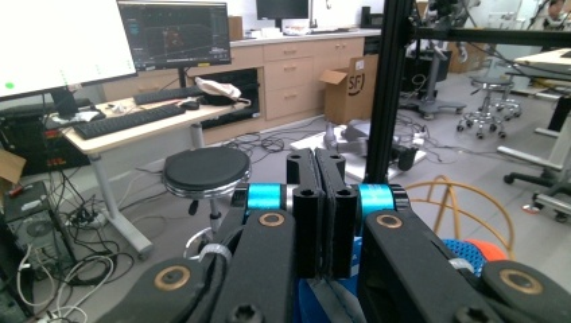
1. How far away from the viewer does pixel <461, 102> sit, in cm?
330
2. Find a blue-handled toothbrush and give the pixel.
Not visible.
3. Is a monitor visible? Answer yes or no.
Yes.
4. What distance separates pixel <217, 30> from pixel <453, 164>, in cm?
189
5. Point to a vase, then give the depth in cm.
Not visible.
